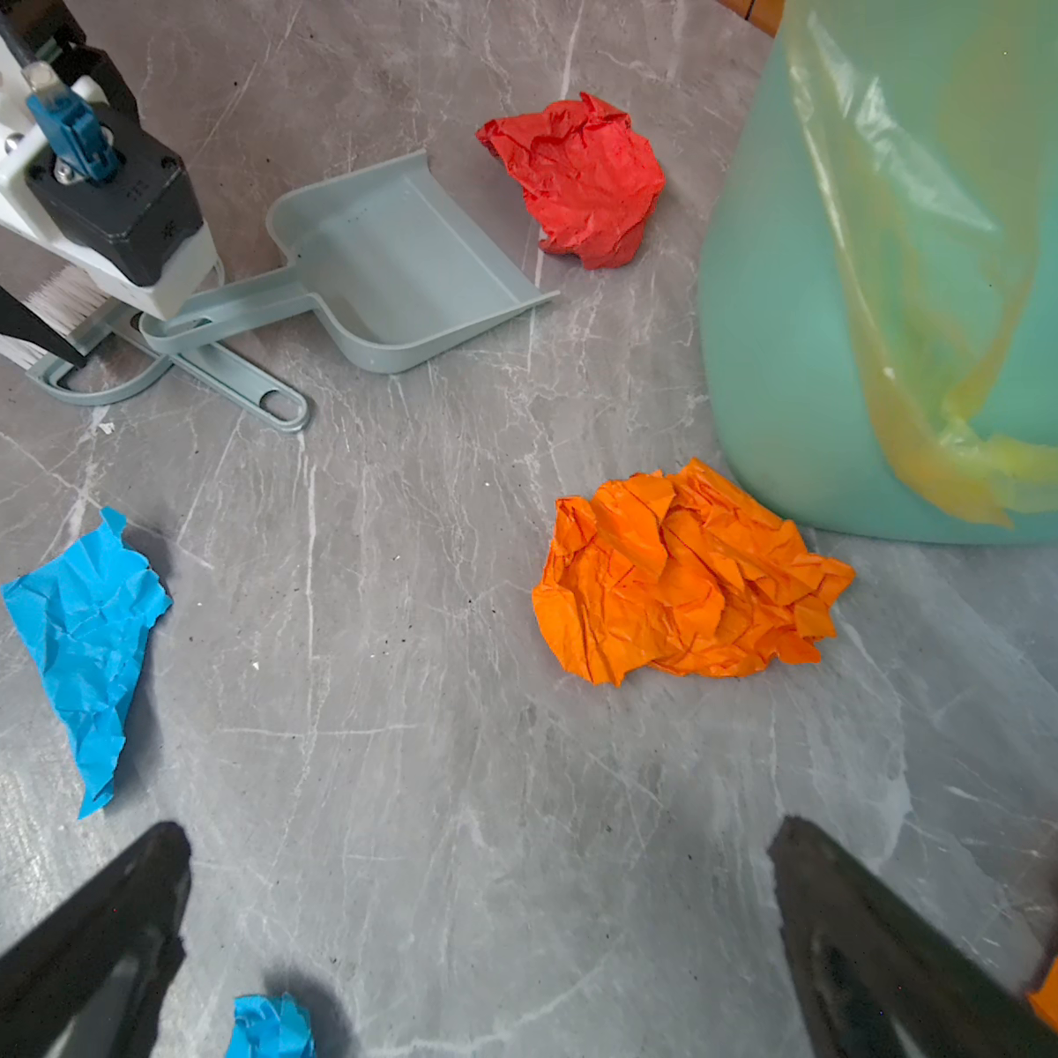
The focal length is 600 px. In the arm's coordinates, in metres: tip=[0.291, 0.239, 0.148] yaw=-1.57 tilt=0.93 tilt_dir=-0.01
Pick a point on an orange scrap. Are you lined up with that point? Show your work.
Orange scrap: at (678, 579)
Spot straight below the gripper: (464, 836)
Error right in the picture: about 0.086 m
Error up in the picture: about 0.087 m
Picture right, in the arm's axes = (cos(yaw), sin(yaw)) = (cos(-1.57), sin(-1.57)) = (0.001, -1.000)
Picture up, in the arm's axes = (-sin(yaw), cos(yaw)) = (1.000, 0.001)
Move = error right * picture right + error up * picture up = 0.086 * (0.001, -1.000) + 0.087 * (1.000, 0.001) = (0.087, -0.086) m
Target = tip + move = (0.291, 0.239) + (0.087, -0.086) = (0.378, 0.153) m
Distance to move = sqrt(0.087^2 + (-0.086)^2) = 0.122 m
Lined up (within 0.02 m)? 0.122 >= 0.02, so no
